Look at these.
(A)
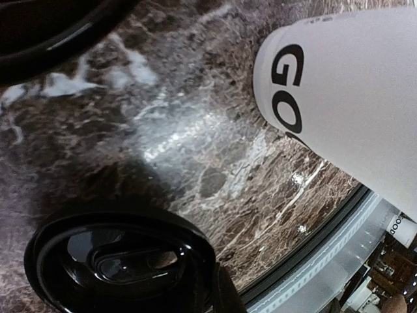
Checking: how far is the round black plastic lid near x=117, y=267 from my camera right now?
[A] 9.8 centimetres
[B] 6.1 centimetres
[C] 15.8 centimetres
[A] 9.8 centimetres
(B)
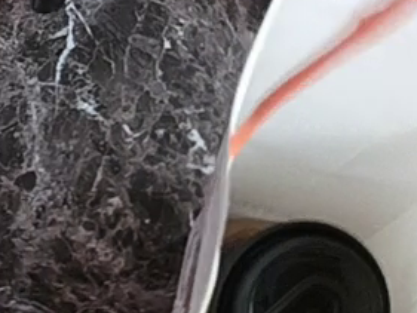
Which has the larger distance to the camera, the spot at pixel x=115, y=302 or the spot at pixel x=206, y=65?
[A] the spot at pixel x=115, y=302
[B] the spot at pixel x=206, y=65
[B] the spot at pixel x=206, y=65
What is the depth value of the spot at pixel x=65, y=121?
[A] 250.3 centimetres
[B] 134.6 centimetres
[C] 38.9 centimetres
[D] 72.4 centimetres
[C] 38.9 centimetres
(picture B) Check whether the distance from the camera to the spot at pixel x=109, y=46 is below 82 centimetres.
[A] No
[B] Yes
[B] Yes
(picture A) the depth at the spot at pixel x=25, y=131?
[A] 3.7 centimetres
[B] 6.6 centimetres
[B] 6.6 centimetres
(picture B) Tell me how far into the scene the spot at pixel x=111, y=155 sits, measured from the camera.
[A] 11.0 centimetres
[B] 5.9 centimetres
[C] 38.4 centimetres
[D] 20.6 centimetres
[C] 38.4 centimetres
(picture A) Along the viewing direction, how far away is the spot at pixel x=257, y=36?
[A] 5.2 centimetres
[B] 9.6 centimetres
[B] 9.6 centimetres
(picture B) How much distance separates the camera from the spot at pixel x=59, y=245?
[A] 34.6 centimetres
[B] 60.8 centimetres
[A] 34.6 centimetres
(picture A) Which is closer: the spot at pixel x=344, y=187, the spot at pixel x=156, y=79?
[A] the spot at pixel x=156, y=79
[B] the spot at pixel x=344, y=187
[A] the spot at pixel x=156, y=79
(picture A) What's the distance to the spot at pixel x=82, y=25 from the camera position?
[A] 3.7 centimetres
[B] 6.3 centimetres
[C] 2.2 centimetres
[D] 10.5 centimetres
[B] 6.3 centimetres
